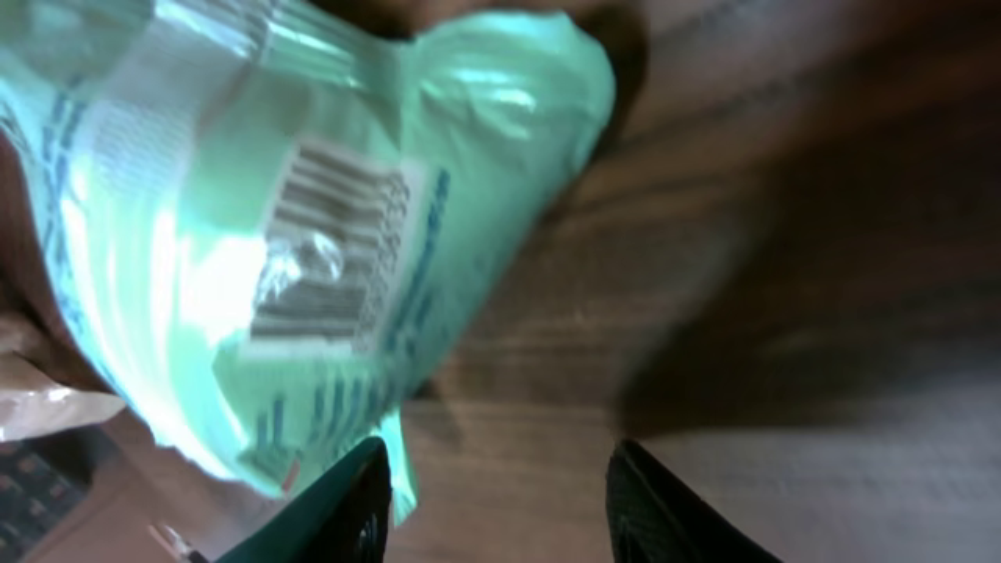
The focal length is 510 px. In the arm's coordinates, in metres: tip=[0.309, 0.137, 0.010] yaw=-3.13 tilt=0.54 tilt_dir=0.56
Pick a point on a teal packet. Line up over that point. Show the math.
Teal packet: pixel (297, 172)
Spot straight below the gripper: (534, 395)
Gap right in the picture ≈ -0.026 m
Gap up in the picture ≈ 0.056 m
Picture right, in the arm's axes = (cos(yaw), sin(yaw)) = (cos(-3.13), sin(-3.13)) = (-1.000, -0.012)
Picture up, in the arm's axes = (-sin(yaw), cos(yaw)) = (0.012, -1.000)
Move = gap right · picture right + gap up · picture up = -0.026 · (-1.000, -0.012) + 0.056 · (0.012, -1.000) = (0.027, -0.056) m
Target = tip + move = (0.309, 0.137) + (0.027, -0.056) = (0.336, 0.081) m
Distance to move = √(0.027² + (-0.056)²) = 0.062 m
Lined up before moving (within 0.02 m)? 0.062 ≥ 0.02, so no
